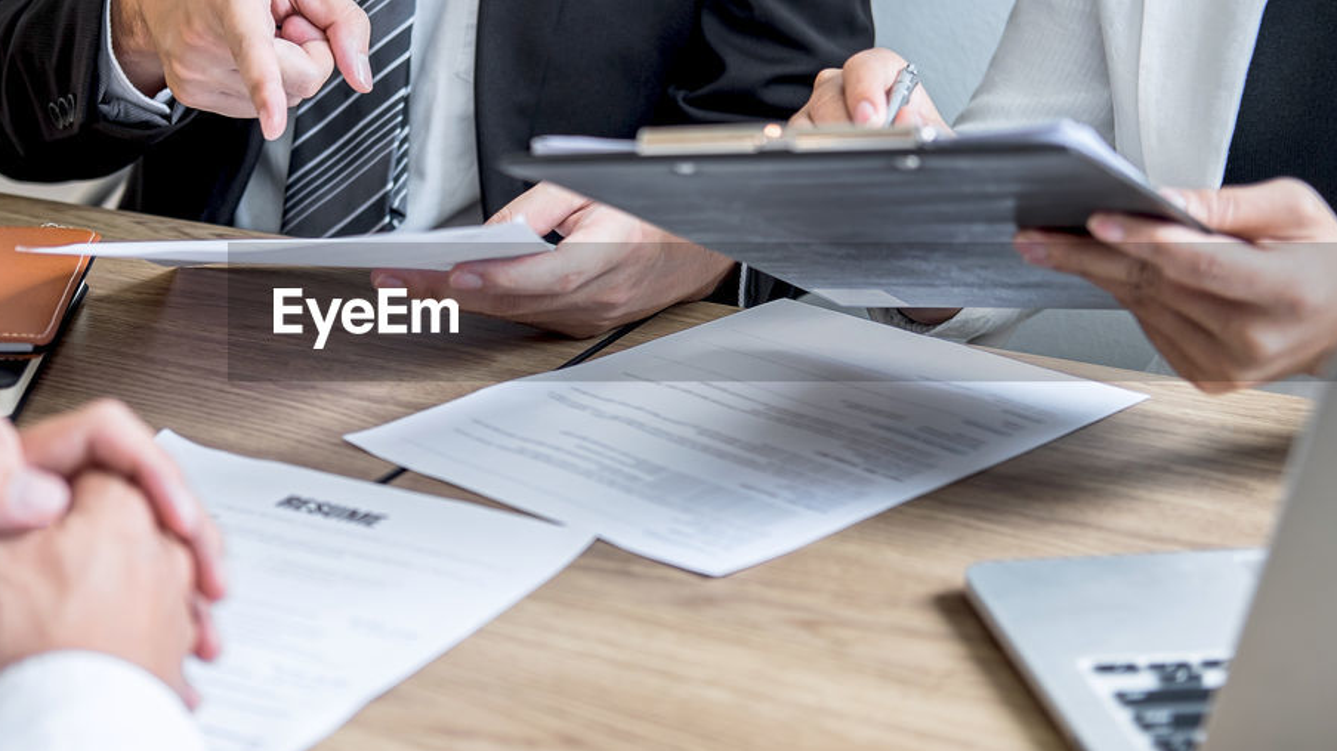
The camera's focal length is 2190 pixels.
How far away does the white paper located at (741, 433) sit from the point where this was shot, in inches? 39.2
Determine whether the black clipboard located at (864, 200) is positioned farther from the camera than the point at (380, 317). no
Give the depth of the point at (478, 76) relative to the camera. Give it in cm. 137.6
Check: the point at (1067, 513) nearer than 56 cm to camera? no
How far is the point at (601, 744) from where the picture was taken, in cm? 77.2
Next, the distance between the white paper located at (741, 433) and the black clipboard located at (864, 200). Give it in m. 0.186
